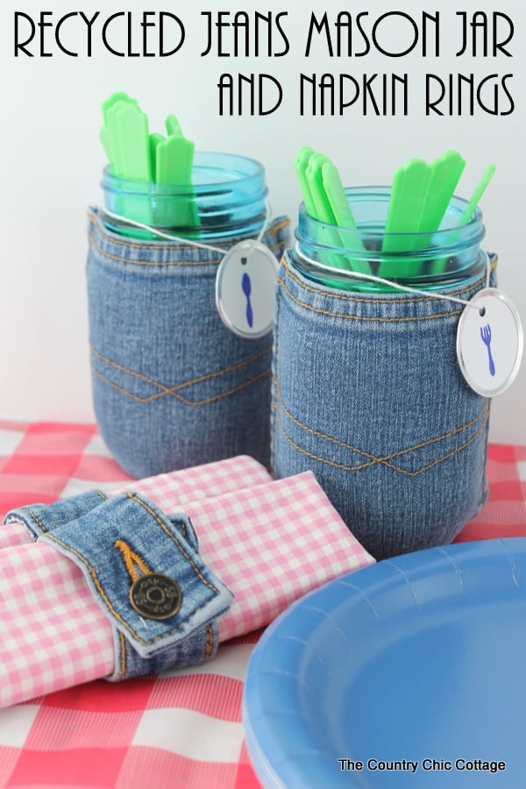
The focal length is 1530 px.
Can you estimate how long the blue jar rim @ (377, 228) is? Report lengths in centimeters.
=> 7.0 centimeters
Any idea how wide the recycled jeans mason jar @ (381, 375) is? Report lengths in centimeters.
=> 7.0 centimeters
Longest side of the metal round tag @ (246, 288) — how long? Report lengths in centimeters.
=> 4.0 centimeters
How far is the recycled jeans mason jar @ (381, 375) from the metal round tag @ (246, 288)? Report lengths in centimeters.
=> 9.0 centimeters
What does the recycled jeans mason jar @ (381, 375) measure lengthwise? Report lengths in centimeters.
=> 13.8 centimeters
